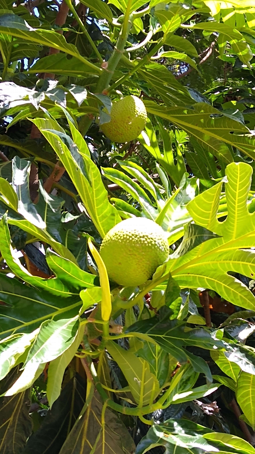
How far is the small breadfruit fruit located at column 134, row 251 from where the picture was taken, in centimeters? No need to be exact. Answer in JSON. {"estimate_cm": 109}
Is the large leaf located at column 82, row 176 less than 200 centimeters out from the lens? Answer in JSON. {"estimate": true}
The surface at column 68, row 301 to the large leaf located at column 82, row 176, how far, in centimeters? No need to be exact. Answer in JSON. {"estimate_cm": 24}
